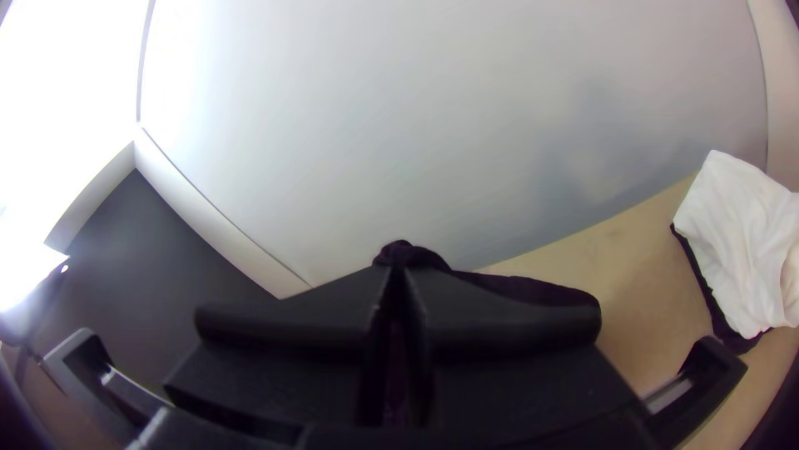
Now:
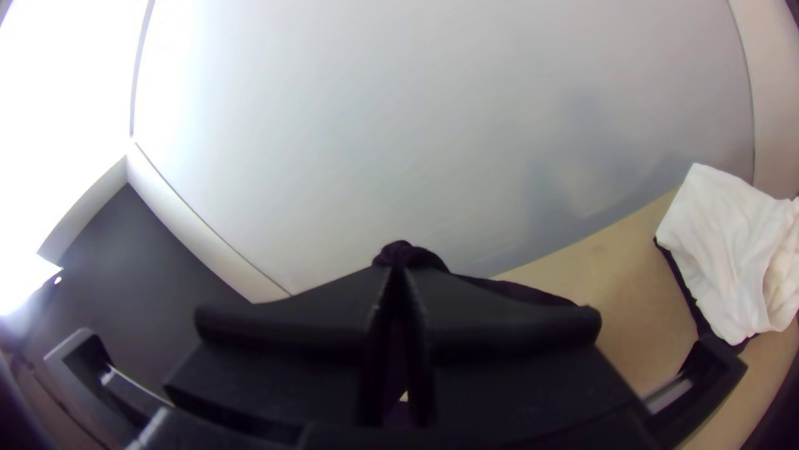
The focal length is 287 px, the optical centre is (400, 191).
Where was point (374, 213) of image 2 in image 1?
[385, 195]
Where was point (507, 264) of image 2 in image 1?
[518, 248]
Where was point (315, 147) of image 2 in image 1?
[326, 128]
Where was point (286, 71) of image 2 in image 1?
[295, 51]
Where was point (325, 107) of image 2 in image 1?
[335, 87]
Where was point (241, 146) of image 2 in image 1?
[250, 129]
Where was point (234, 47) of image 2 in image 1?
[241, 29]
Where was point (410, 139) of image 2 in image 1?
[423, 119]
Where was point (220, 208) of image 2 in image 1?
[229, 193]
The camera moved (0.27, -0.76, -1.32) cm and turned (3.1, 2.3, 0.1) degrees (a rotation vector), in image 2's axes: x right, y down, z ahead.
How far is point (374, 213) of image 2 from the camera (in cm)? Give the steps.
In image 1: (385, 195)
Lens distortion: small
With the camera's turn undone = (385, 195) rotated by (-3.1, -2.3, -0.1) degrees = (373, 211)
Disparity in y = 211 - 213 = -2 px, too small to triangulate
Estimated depth ~ 74.8 cm
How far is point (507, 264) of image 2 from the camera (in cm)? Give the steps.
In image 1: (518, 248)
Lens distortion: too large to triangulate
Estimated depth ~ 74.0 cm
